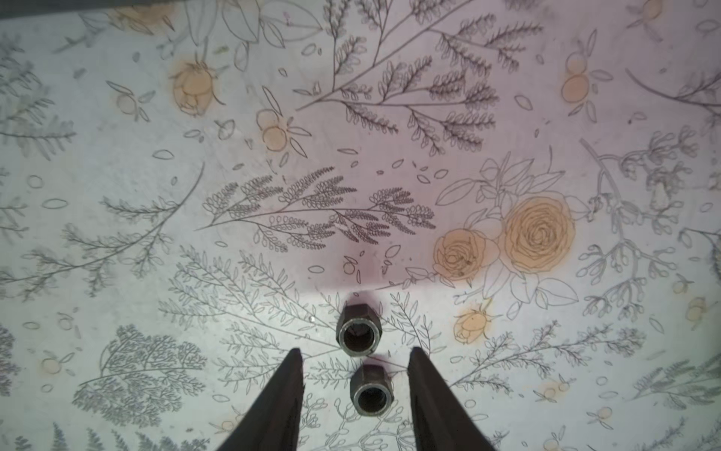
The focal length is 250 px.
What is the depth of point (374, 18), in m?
0.107
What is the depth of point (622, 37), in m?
0.113
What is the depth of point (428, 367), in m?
0.082
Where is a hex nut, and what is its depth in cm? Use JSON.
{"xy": [359, 331], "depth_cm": 13.2}
